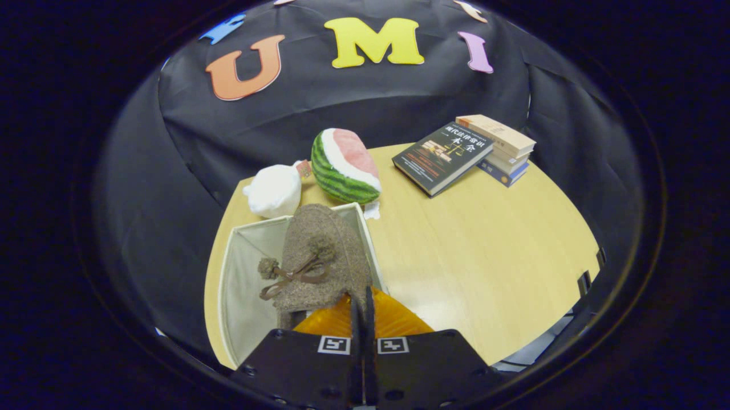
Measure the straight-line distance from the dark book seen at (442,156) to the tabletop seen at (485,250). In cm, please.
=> 29.3
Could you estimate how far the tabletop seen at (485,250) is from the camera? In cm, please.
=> 31.1
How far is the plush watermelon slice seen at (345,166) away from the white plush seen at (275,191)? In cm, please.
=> 16.3
